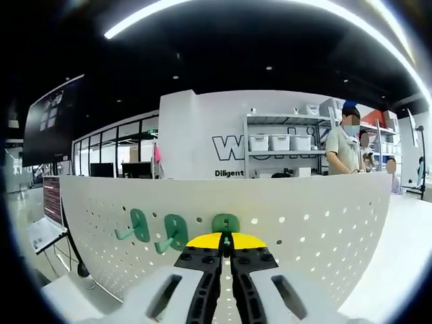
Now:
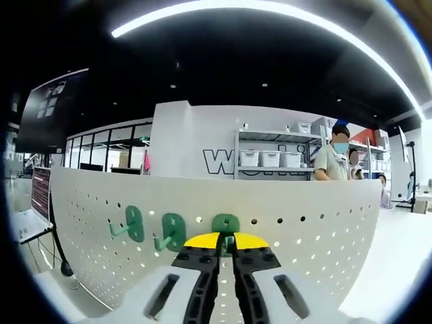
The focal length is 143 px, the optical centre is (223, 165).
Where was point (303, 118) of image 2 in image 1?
[311, 100]
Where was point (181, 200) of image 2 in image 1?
[180, 201]
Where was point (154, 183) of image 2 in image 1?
[155, 186]
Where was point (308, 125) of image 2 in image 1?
[317, 106]
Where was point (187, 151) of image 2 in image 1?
[197, 140]
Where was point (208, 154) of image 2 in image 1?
[218, 141]
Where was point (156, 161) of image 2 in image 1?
[166, 153]
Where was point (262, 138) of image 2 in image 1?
[271, 121]
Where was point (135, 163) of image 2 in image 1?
[145, 156]
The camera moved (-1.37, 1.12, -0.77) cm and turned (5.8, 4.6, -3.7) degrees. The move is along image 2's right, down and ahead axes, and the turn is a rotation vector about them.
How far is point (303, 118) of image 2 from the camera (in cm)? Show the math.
Match in image 1: (311, 100)
Lens distortion: too large to triangulate
Estimated depth ≈ 271.1 cm
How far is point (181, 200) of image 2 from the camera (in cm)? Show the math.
Match in image 1: (180, 201)
Lens distortion: small
With the camera's turn undone = (180, 201) rotated by (-5.8, -4.6, 3.7) degrees = (163, 215)
Parallax in x = 163 - 181 = -18 px
Pixels from centre = 163 - 223 = -60 px
Depth = (focal length · move right - pixels from centre · move ahead) / parallax = (143 · (-1.37) - (-60) · (-0.77)) / (-18) = (-195.91 - 46.2) / (-18) = -242.11 / (-18) = 13.5 cm
